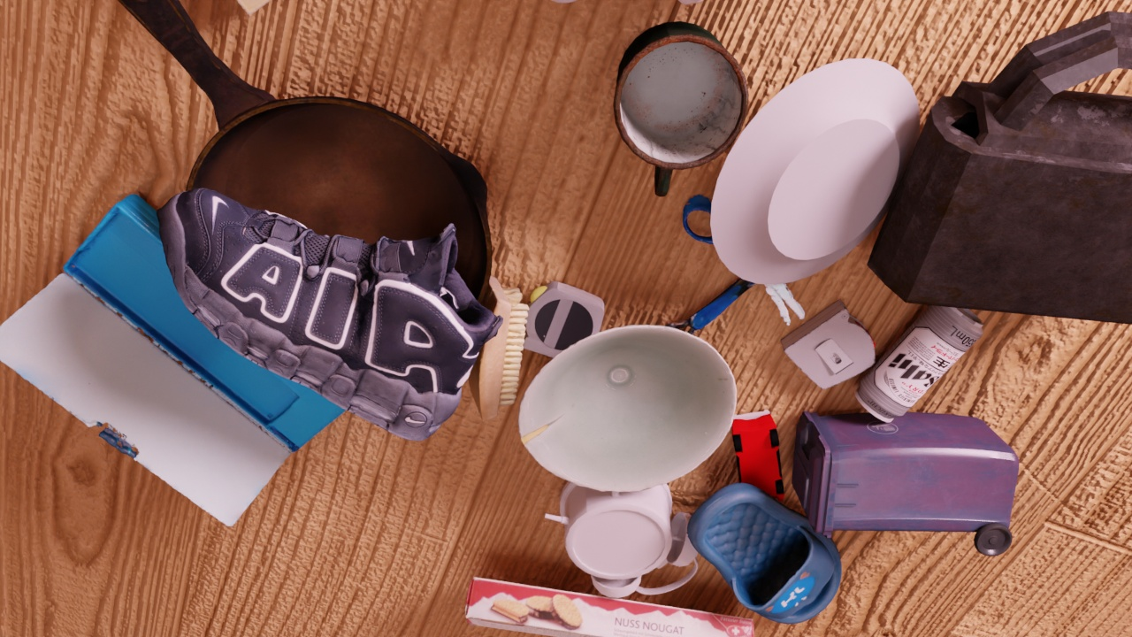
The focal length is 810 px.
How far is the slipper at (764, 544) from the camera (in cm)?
73.7
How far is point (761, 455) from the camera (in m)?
0.71
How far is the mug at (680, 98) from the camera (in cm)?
55.5
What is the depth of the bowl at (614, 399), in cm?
66.9
